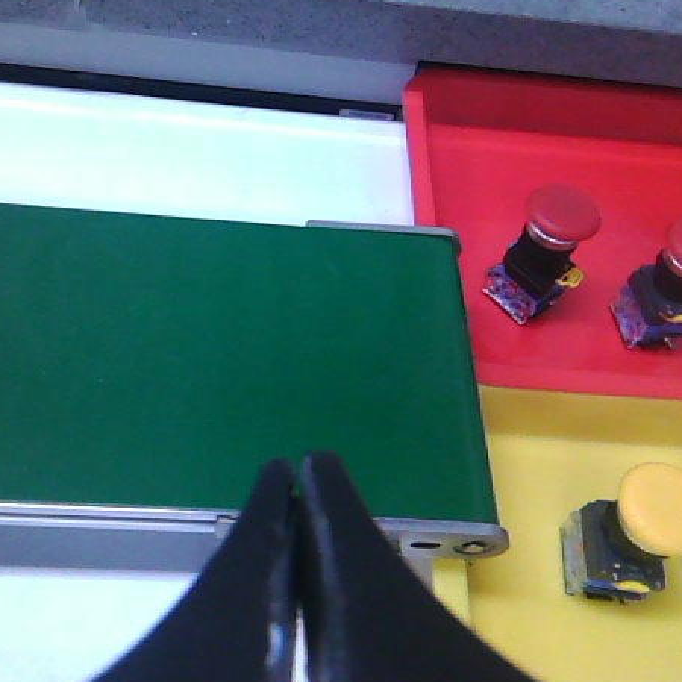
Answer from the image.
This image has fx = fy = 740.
State whether the gripper appears to the left or right of the yellow tray located at (561, 449) in the photo.
Answer: left
which direction should the gripper slide sideways so it gets closer to the yellow button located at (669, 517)?
Answer: right
Will moving the gripper forward by 0.079 metres overshoot the yellow button at the fingertips?
Answer: No.
